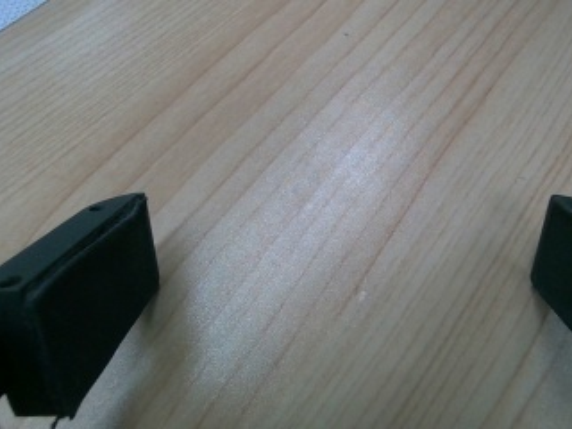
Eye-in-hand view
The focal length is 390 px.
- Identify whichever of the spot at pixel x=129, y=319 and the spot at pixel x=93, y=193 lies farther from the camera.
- The spot at pixel x=93, y=193
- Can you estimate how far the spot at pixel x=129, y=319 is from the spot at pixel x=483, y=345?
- Roughly 0.079 m
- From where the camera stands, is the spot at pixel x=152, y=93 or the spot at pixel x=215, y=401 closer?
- The spot at pixel x=215, y=401
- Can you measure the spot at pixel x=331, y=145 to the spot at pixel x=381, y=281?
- Roughly 0.041 m
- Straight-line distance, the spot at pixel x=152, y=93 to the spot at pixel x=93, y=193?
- Roughly 0.036 m
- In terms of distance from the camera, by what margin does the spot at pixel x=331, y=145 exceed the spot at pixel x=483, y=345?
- Roughly 0.023 m
